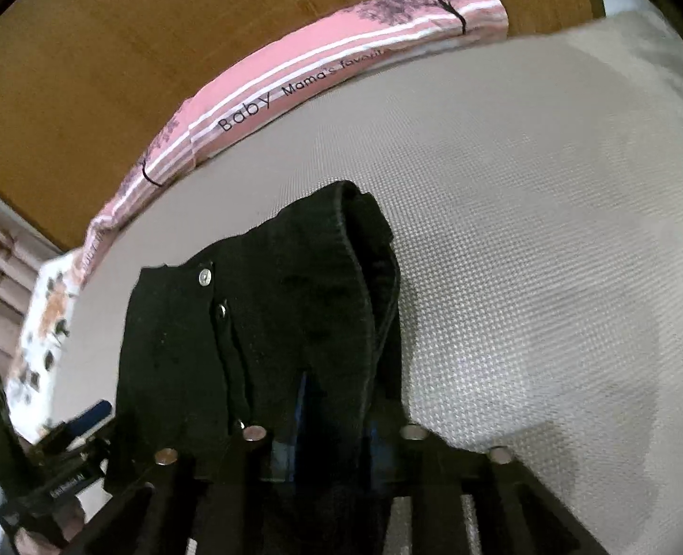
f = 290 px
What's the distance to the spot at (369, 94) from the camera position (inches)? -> I'd estimate 12.3 in.
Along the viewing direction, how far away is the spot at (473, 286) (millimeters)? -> Maybe 148 mm.
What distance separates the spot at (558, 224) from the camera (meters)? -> Its depth is about 0.141 m.
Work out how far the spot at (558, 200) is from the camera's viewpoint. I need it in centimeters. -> About 14.7 cm.
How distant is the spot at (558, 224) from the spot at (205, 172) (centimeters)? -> It's about 45.9 cm.
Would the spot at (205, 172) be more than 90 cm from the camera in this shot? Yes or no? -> No
